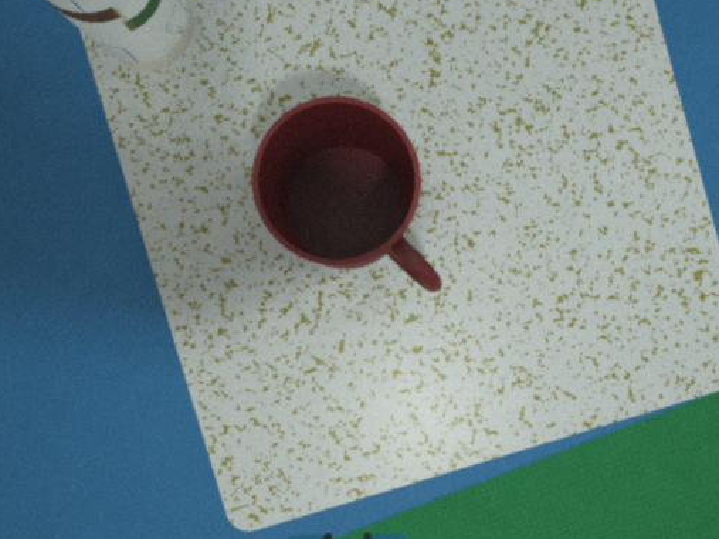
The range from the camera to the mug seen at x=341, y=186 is 0.427 meters.
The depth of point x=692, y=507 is 1.202 meters.
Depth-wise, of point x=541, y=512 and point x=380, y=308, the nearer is point x=380, y=308.
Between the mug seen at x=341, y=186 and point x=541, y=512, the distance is 1.014 meters.
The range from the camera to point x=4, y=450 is 0.433 meters.
